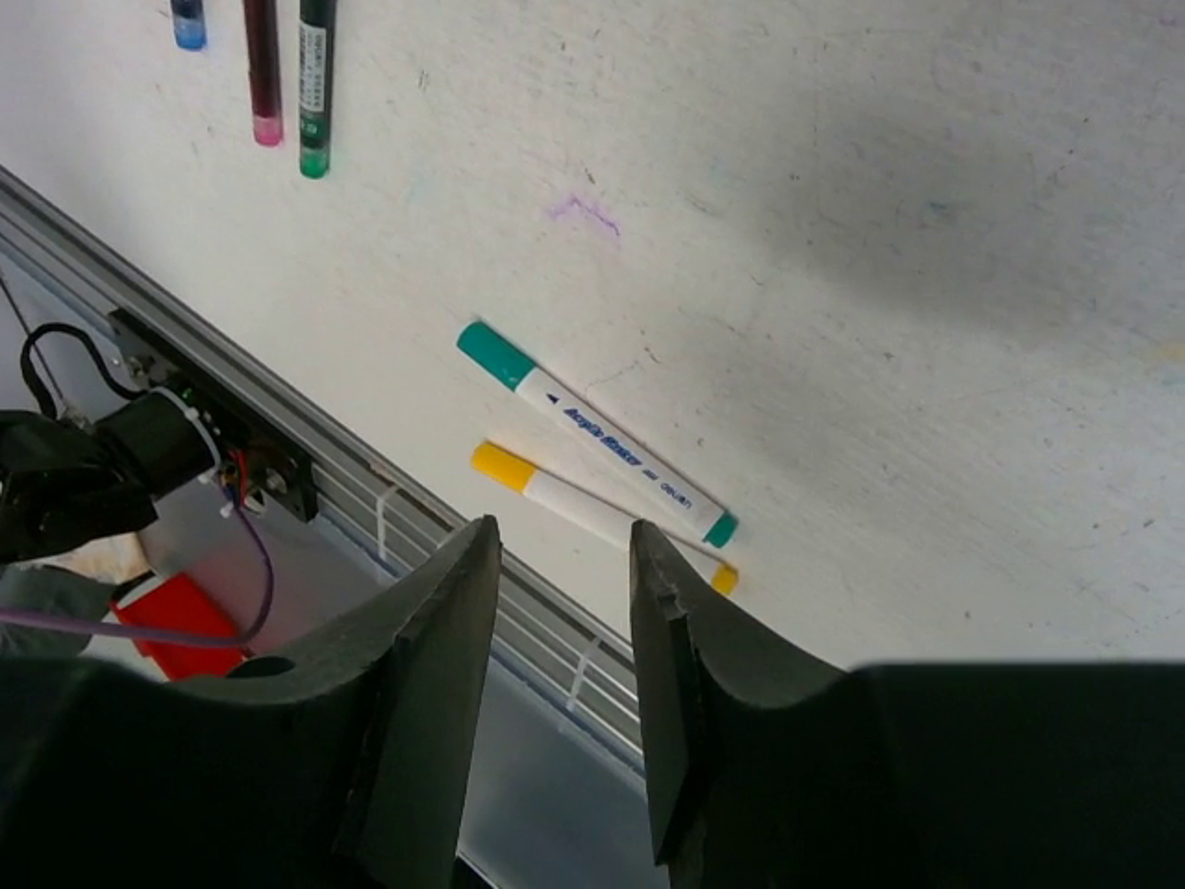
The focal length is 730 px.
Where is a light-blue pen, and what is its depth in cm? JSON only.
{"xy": [713, 526], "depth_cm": 24.8}
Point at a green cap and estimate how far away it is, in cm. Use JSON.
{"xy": [478, 341], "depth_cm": 27.0}
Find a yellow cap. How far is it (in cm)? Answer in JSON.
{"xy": [491, 462], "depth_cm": 31.0}
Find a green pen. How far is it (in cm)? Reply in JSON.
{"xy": [319, 75], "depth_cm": 24.4}
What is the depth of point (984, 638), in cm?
21.6
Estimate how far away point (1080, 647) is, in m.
0.199
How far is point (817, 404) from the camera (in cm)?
20.7
